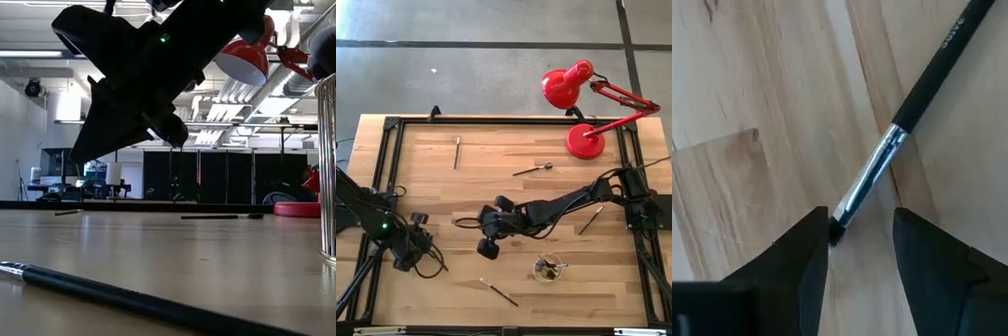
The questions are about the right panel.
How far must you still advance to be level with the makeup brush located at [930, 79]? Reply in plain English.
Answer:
The axial distance from the jaws to the makeup brush located at [930, 79] is 1.4 cm.
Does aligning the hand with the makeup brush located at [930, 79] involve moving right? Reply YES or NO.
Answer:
YES.
